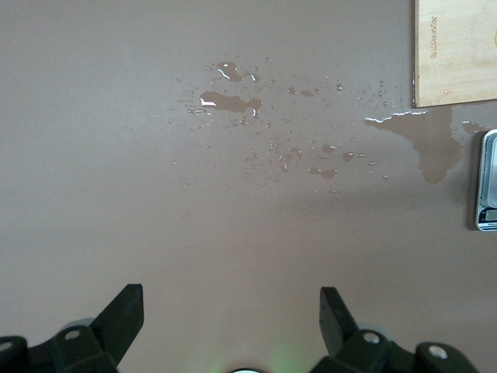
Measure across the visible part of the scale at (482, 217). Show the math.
Actual span ~ 19.4 cm
Opposite edges: (486, 134), (486, 230)
Span in pixels = 230 - 134 = 96 px
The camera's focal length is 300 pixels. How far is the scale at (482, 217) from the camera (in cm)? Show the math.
Depth = focal length * actual span / span in pixels = 300 * 19.4 / 96 = 60.6 cm
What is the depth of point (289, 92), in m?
0.57
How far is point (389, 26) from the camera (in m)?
0.55
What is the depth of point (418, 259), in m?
0.64
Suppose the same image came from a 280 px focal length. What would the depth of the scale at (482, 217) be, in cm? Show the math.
Depth = focal length * actual span / span in pixels = 280 * 19.4 / 96 = 56.6 cm
